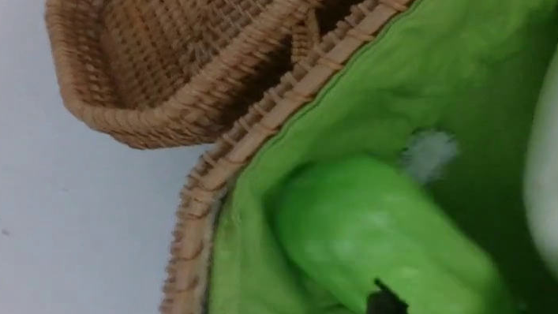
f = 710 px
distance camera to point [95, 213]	41 cm.
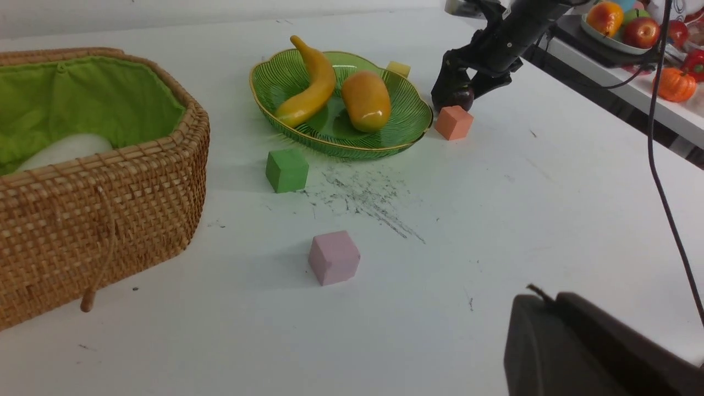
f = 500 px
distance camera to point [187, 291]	43 cm.
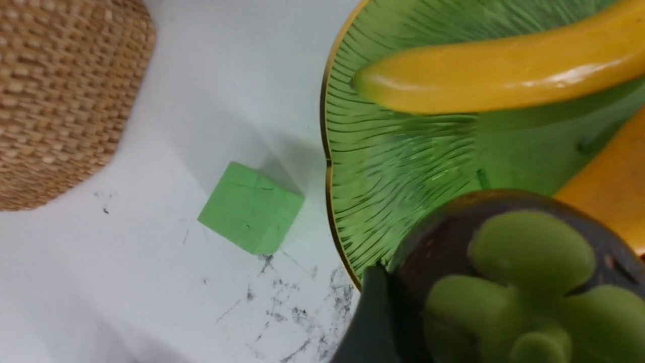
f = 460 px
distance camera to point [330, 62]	22 cm.
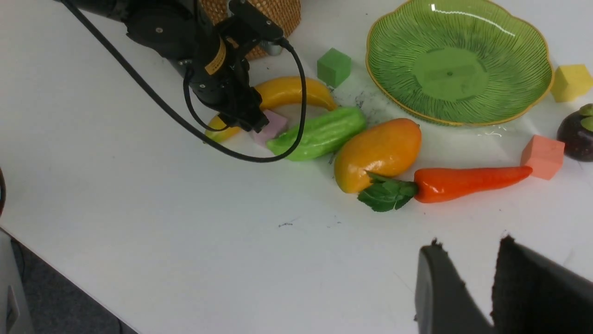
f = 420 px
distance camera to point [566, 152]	52 cm.
